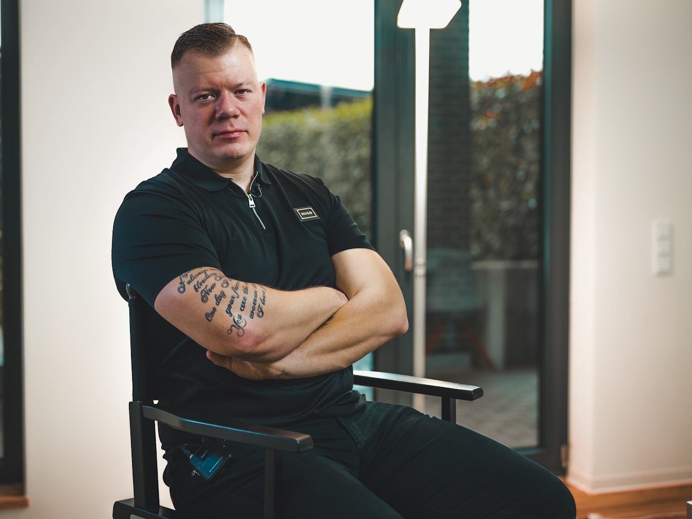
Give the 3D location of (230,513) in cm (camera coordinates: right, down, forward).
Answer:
(-23, 51, 136)

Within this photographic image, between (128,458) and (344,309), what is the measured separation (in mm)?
1356

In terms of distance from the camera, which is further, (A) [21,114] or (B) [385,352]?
(B) [385,352]

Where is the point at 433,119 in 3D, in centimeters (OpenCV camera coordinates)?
(42, -67, 321)

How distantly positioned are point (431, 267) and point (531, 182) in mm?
835

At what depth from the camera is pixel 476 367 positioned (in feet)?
11.7

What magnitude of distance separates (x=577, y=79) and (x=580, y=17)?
10.4 inches

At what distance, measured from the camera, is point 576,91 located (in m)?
2.96

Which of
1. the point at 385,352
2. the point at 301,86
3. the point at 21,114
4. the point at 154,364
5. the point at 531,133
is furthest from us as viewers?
the point at 301,86

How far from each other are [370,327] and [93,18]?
1.59 metres

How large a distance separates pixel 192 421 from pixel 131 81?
156 centimetres

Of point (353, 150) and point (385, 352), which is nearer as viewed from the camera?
point (385, 352)

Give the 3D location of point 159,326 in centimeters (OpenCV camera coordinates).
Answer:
(-43, 15, 155)

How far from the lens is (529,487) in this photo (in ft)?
4.89

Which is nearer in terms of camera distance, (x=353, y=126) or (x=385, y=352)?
(x=385, y=352)

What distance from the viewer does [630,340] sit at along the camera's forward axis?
2.92 meters

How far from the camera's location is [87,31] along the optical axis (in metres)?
2.39

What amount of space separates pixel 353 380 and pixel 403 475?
0.30 meters

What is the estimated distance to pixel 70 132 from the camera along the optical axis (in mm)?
2400

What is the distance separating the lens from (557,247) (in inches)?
118

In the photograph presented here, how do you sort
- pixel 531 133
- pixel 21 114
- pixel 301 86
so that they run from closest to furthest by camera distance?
pixel 21 114 < pixel 531 133 < pixel 301 86

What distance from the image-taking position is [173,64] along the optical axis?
5.49 feet

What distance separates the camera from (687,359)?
3.00m
